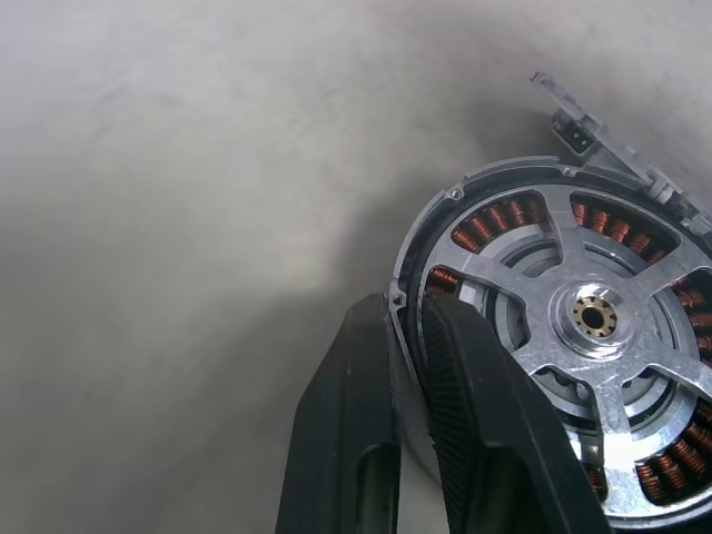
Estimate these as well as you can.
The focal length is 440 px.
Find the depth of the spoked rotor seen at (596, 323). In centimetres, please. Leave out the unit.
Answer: 10.1
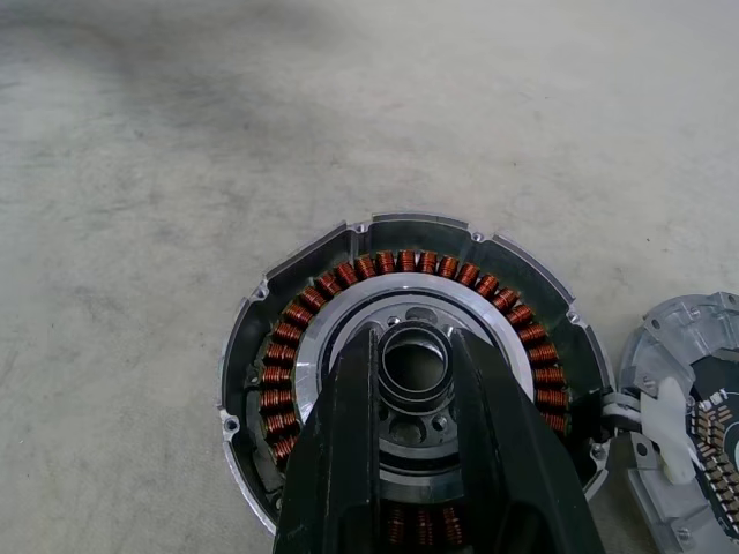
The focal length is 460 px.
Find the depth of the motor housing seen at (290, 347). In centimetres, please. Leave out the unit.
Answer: 10.7
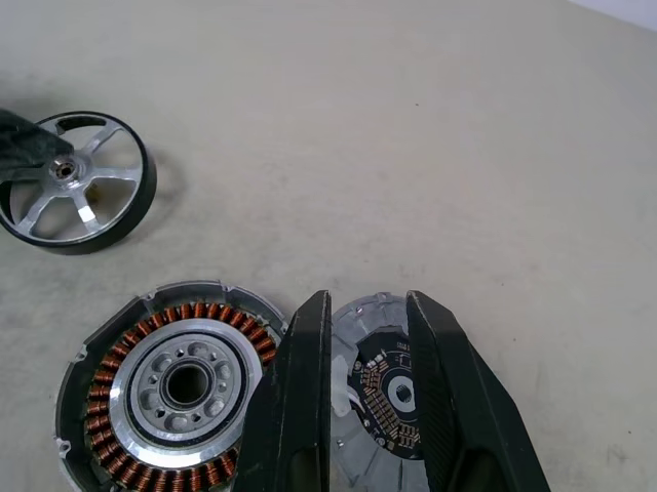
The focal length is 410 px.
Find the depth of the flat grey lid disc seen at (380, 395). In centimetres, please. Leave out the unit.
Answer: 14.7
